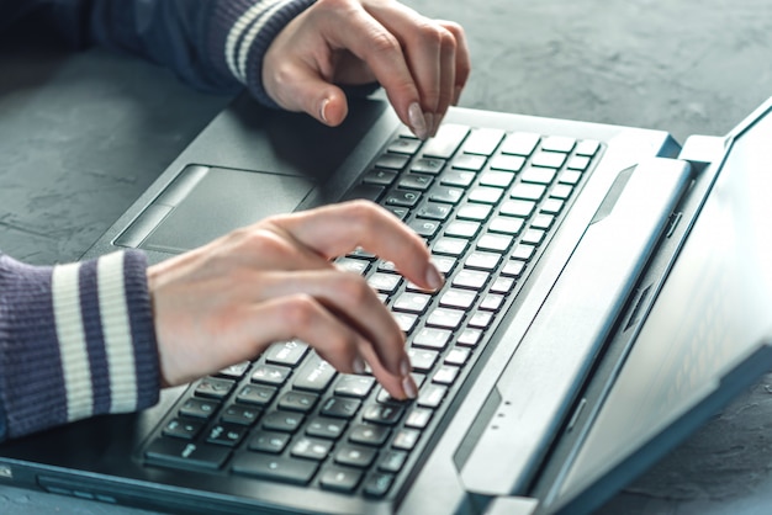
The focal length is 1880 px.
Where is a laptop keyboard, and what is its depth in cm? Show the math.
Location: (440, 328)
Opposite edges: (248, 476), (559, 139)
Apparent size = √((559 - 248)² + (476 - 139)²) = 459 px
True size ≈ 25.0 cm
Distance from the camera = focal length · true size / apparent size = 1880 · 25.0 / 459 = 102.4 cm
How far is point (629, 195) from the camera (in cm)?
115.4
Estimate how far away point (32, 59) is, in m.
1.433
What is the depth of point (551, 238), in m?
1.124
